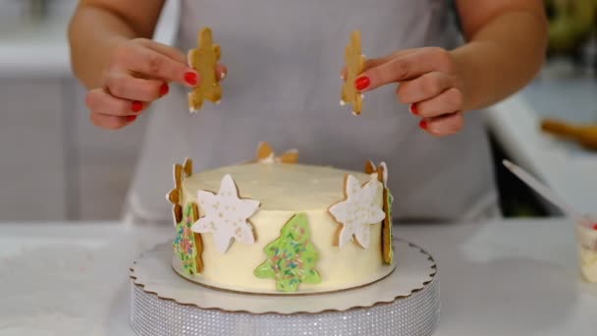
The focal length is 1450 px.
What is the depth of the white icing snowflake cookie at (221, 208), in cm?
128.0
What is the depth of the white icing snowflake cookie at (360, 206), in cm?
129.2
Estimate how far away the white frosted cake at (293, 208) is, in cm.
129.0
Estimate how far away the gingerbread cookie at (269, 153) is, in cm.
147.4
